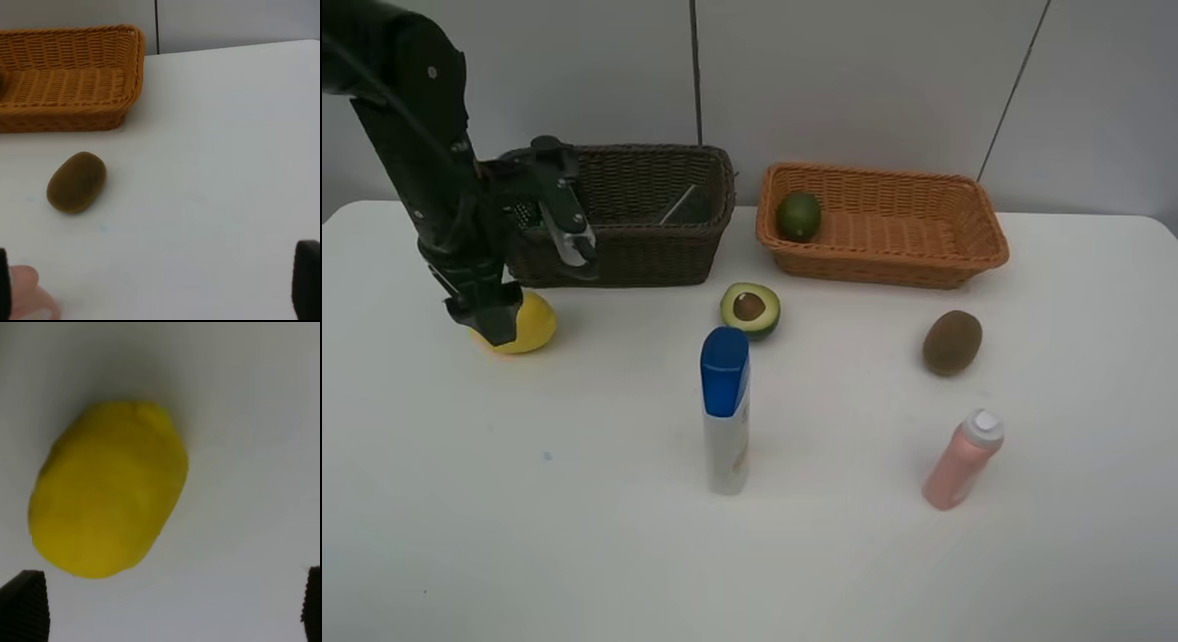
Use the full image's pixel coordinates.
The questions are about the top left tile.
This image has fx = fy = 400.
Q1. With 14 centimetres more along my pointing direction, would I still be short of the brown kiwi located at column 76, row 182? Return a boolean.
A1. true

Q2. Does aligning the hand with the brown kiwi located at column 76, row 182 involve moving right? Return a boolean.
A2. false

